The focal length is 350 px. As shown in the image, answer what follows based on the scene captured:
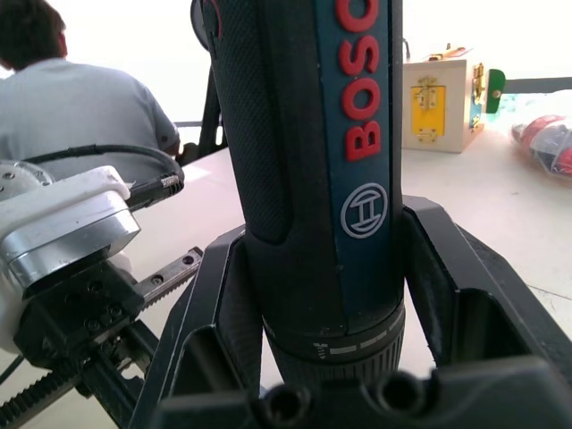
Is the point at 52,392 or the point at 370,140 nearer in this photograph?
the point at 370,140

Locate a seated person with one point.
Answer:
(80, 107)

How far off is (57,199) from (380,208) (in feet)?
0.34

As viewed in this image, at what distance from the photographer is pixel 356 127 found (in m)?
0.06

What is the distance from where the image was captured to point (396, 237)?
77 millimetres

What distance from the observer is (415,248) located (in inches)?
2.89

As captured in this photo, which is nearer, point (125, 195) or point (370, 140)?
point (370, 140)

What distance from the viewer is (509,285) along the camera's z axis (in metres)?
0.06

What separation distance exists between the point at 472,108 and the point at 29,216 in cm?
55.1

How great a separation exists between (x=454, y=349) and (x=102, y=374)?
124mm

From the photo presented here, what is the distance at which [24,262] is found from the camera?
10.6cm

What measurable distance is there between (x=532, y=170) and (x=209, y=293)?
49.1cm

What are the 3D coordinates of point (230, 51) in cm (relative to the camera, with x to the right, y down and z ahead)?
(-1.0, -2.8, 6.2)

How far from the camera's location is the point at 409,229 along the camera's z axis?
7.6 cm

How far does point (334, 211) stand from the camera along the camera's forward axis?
6.6cm

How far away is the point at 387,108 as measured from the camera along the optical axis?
0.07 m

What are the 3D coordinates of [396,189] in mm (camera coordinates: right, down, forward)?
(23, -5, 72)

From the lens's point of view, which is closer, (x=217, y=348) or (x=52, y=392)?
(x=217, y=348)
